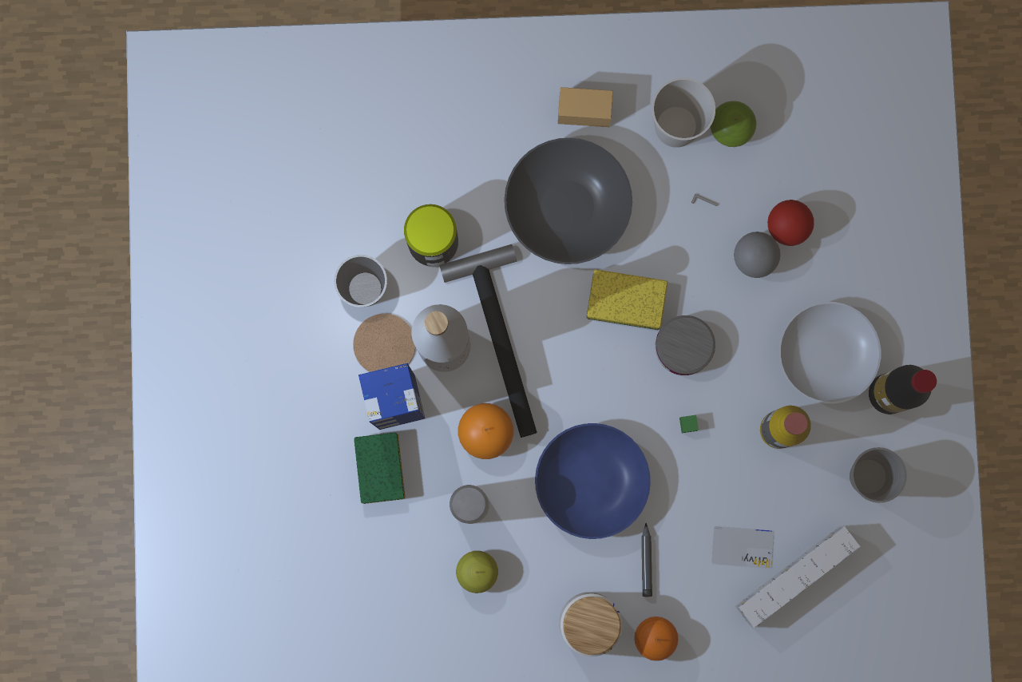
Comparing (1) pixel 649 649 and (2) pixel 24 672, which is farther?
(2) pixel 24 672

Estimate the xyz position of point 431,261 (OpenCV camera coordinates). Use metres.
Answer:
(-0.114, -0.114, 2.594)

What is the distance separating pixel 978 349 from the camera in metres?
3.53

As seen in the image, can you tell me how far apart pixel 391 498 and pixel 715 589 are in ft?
1.58

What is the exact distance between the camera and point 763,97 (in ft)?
8.78

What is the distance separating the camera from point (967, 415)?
262.7cm

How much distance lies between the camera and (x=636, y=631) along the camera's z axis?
256.0 cm

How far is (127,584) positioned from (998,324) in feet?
5.78

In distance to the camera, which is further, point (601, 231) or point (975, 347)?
point (975, 347)

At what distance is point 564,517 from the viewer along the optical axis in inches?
102.09

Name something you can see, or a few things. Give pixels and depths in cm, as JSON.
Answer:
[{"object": "can", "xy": [431, 235], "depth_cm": 254.2}, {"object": "bowl", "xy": [829, 352], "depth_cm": 263.2}]

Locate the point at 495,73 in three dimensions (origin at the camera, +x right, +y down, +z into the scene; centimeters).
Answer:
(-2.3, -39.6, 267.8)

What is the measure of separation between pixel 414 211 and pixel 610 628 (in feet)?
2.10

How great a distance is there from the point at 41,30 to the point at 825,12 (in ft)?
5.49

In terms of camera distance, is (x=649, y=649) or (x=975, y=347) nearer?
(x=649, y=649)

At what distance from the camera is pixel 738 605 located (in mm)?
2570

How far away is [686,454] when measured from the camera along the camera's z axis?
2621 mm

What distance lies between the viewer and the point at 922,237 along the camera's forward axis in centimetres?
265.3
